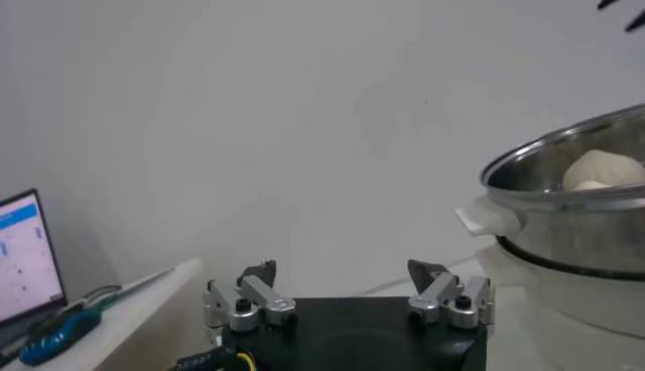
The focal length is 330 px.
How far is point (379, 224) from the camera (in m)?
0.669
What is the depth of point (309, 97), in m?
0.639
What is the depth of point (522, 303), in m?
0.478
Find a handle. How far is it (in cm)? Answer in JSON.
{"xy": [487, 219], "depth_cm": 32.5}
